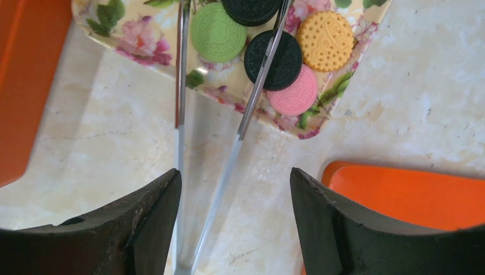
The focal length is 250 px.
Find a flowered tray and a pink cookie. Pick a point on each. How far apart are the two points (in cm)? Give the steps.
Flowered tray: pixel (132, 25), depth ≈ 19.1 cm
Pink cookie: pixel (291, 100), depth ≈ 21.1 cm
Offset across the image ≈ 14.0 cm
Depth offset = 21.1 - 19.1 = 2.0 cm
Straight-line distance = √(offset across the image² + depth offset²) = √(14.0² + 2.0²) = 14.1 cm
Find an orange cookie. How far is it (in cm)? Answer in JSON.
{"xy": [325, 36], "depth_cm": 19.8}
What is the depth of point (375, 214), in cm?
8.4
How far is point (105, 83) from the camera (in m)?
0.198
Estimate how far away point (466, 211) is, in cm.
26.4
